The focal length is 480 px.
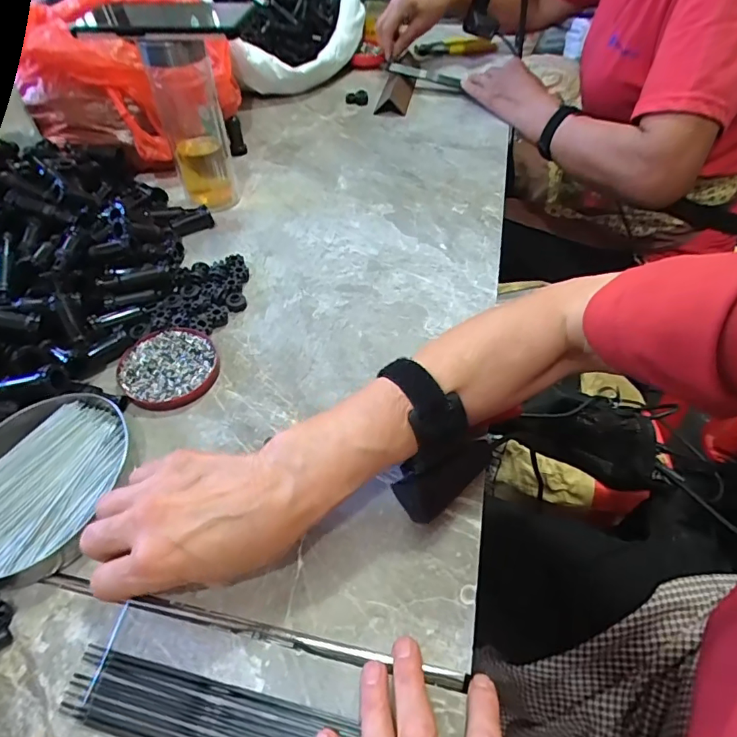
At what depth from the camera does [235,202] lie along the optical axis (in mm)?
596

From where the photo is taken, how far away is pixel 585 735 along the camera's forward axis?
1.371 ft

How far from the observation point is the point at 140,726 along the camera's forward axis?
0.849ft

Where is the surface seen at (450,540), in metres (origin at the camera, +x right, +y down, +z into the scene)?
(0.056, 0.117, 0.325)

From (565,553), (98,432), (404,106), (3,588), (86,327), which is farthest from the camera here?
(404,106)

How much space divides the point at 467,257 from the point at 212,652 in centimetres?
41.7

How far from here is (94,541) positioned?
0.879 feet

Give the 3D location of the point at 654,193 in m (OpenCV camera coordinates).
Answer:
(0.343, -0.210, 0.575)

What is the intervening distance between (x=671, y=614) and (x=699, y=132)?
0.480 meters

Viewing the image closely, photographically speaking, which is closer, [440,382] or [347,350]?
[440,382]

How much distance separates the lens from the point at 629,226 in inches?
30.28

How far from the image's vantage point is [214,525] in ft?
0.836

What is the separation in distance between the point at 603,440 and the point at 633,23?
0.504 m

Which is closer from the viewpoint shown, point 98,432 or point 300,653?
point 300,653

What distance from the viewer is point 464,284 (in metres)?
0.489

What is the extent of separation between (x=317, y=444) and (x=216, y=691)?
0.486 feet

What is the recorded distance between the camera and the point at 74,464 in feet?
1.122

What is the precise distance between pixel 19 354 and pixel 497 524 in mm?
436

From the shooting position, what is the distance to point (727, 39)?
486 mm

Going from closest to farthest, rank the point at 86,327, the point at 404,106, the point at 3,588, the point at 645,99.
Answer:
the point at 3,588 < the point at 86,327 < the point at 645,99 < the point at 404,106

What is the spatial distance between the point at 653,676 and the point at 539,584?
0.105 meters

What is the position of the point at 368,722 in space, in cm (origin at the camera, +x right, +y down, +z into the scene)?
(0.0, 18.3, 24.8)

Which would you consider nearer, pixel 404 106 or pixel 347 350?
pixel 347 350
